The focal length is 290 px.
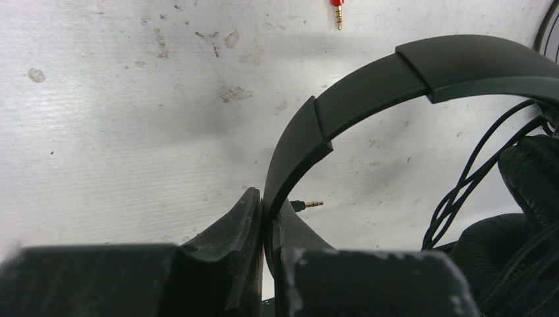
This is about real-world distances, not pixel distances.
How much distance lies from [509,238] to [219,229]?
14.6 cm

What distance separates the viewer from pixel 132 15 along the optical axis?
0.142 meters

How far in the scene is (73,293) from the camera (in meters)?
0.031

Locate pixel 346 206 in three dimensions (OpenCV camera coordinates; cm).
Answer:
(6.7, 4.3, 27.8)

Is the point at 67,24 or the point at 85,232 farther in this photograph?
the point at 85,232

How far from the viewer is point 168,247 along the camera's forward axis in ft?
0.115

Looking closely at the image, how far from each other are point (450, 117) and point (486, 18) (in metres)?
0.085

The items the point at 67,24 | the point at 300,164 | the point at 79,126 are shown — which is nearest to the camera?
the point at 300,164

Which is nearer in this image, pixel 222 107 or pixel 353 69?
pixel 222 107

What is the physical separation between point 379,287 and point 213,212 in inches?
8.01

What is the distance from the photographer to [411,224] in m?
0.339

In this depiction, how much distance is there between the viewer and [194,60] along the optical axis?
0.534 ft

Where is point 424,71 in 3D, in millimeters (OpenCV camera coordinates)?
(39, -24, 75)

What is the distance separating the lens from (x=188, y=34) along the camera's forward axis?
155mm

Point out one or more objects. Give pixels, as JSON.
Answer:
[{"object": "red plug", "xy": [338, 10]}, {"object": "black cable", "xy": [461, 191]}]

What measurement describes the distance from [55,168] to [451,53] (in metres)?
0.200

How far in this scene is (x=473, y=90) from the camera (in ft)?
0.239

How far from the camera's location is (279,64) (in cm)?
18.2
